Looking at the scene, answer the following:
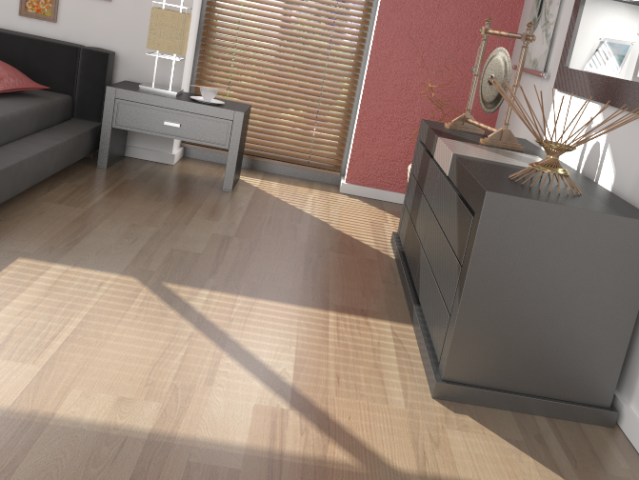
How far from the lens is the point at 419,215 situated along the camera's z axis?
3385mm

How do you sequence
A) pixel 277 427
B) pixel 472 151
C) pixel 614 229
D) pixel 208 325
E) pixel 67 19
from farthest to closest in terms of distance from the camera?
pixel 67 19 → pixel 472 151 → pixel 208 325 → pixel 614 229 → pixel 277 427

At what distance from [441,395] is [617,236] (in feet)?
2.16

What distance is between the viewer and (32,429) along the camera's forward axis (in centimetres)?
185

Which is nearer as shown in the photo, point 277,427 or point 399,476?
point 399,476

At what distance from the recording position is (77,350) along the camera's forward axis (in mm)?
2265

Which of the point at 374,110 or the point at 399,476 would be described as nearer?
the point at 399,476

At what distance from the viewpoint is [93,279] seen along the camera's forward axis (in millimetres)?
2812

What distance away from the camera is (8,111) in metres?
3.74

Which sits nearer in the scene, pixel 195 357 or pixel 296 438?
pixel 296 438

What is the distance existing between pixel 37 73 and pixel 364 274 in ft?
7.43

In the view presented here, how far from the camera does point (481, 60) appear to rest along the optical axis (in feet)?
11.9

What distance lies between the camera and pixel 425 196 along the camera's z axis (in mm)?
3360

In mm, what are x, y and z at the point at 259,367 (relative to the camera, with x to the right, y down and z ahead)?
(-166, 355, 2368)

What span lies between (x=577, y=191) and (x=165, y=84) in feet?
9.47

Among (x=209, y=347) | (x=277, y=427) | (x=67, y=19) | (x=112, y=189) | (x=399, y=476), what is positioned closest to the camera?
(x=399, y=476)

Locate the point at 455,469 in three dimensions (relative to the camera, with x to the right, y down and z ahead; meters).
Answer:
(0.32, 0.55, 2.00)

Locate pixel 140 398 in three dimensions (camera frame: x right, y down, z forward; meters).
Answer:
(-0.43, 0.38, 2.07)

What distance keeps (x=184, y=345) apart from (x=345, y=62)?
2.94m

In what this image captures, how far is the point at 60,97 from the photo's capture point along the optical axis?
4.42 meters

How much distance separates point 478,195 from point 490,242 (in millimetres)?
143

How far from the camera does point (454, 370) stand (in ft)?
7.77

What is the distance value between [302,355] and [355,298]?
0.65 metres
